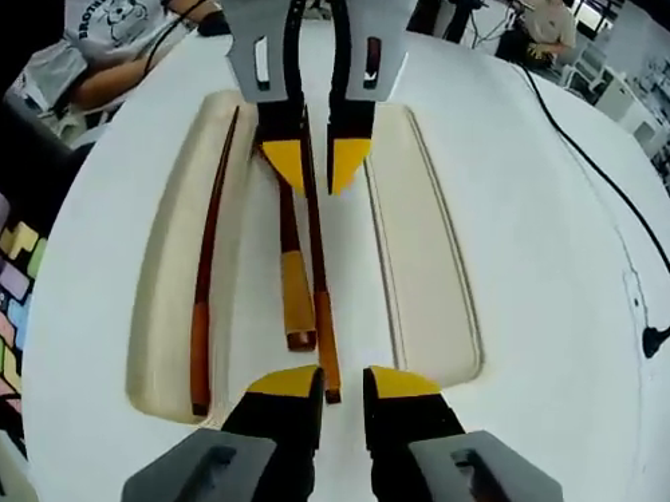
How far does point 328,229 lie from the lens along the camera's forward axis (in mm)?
179

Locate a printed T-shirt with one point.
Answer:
[121,7]

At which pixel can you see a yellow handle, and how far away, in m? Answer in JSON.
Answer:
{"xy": [295, 275], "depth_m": 0.157}

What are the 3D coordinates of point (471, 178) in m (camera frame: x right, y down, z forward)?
(0.115, -0.061, 0.214)

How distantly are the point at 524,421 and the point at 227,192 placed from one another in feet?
0.842

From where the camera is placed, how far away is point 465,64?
332 millimetres

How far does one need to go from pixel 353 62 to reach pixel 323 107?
130 millimetres

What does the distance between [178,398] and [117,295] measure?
0.078 meters

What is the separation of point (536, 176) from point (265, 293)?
278 millimetres

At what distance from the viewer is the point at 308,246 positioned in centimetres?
17.2

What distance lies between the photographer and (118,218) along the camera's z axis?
6.51 inches

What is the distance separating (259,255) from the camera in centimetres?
16.6

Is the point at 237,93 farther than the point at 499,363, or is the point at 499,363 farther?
the point at 237,93

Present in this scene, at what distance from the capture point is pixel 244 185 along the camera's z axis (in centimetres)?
18.7

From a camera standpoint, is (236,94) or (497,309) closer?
(497,309)

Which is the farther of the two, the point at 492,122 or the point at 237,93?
the point at 492,122

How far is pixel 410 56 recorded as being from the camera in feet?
1.026

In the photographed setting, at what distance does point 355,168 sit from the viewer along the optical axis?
6.31 inches

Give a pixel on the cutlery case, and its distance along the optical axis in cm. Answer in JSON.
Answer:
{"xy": [422, 268], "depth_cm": 17.2}

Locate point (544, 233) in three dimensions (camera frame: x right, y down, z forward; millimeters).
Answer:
(183, -14, 198)
